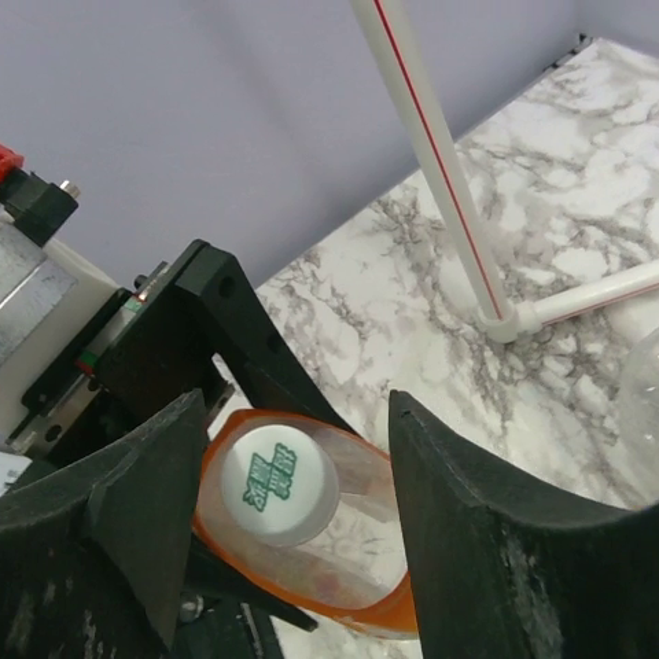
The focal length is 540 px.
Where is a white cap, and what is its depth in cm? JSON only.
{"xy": [279, 481], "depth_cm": 14.8}
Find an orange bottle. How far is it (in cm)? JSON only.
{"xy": [298, 501], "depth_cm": 14.5}
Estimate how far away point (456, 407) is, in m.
0.538
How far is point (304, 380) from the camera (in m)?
0.215
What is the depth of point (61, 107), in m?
0.536
